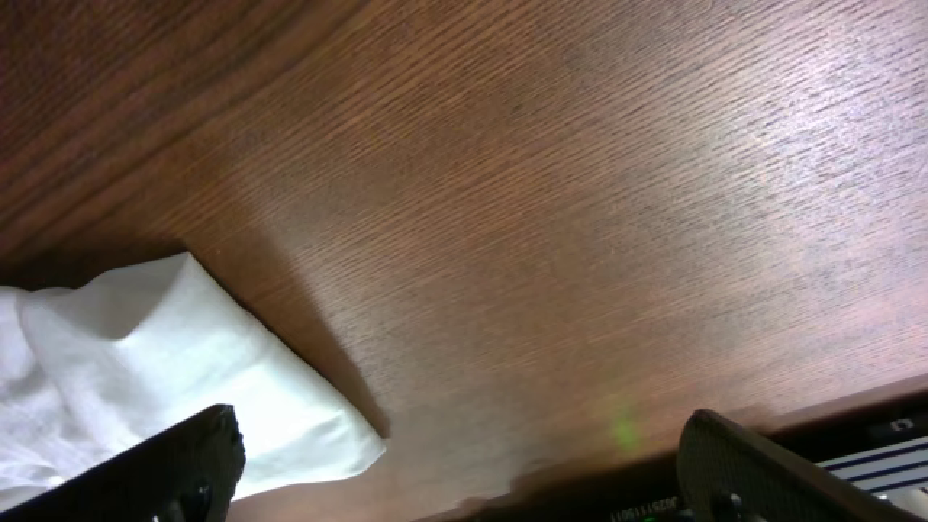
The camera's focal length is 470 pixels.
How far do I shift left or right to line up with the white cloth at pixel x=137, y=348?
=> left 15.7 cm
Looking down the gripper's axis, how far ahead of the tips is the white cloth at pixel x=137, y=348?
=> about 11.5 cm
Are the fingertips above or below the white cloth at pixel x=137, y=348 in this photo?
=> below
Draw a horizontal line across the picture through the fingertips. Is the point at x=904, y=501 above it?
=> no
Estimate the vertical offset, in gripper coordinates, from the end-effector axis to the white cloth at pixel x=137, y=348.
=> down 6.2 cm
